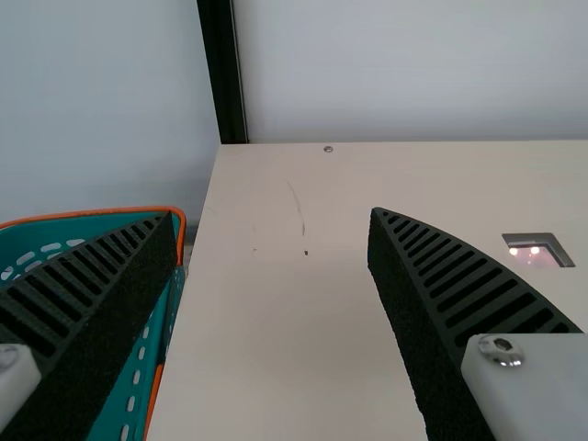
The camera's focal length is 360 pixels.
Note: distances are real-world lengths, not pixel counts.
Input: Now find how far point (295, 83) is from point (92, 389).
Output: 52.7 cm
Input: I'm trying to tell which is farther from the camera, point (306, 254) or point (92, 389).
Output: Point (306, 254)
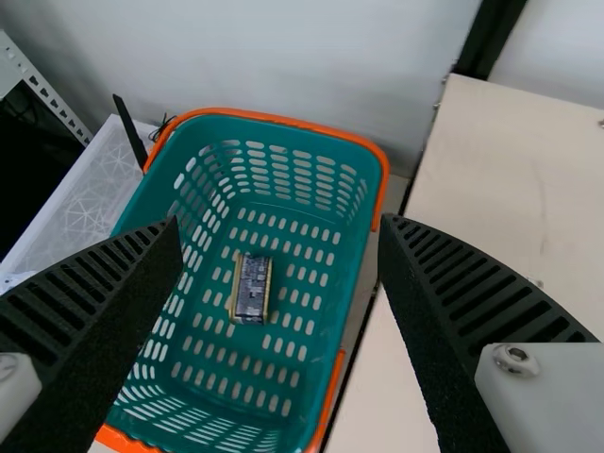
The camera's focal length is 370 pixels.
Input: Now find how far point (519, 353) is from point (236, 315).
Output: 45.9 cm
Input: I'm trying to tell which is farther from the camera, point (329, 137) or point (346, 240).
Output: Point (346, 240)
